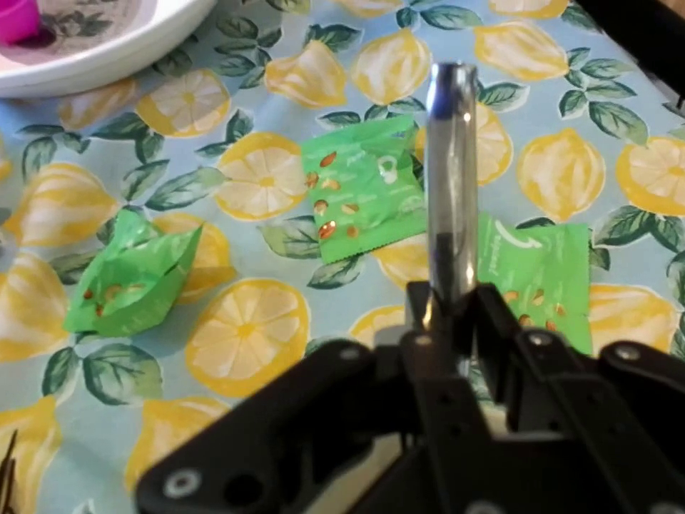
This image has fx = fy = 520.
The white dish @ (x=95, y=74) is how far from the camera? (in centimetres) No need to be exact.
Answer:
It's 40 centimetres away.
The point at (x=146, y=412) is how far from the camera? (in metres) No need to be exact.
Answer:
Maybe 0.31 metres.
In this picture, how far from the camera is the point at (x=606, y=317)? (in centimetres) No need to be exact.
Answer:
About 32 centimetres from the camera.
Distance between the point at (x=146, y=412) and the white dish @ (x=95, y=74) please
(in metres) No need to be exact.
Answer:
Somewhere around 0.25 metres.
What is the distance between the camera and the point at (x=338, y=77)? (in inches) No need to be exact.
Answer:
About 18 inches.
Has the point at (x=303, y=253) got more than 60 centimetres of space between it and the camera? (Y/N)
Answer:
N.
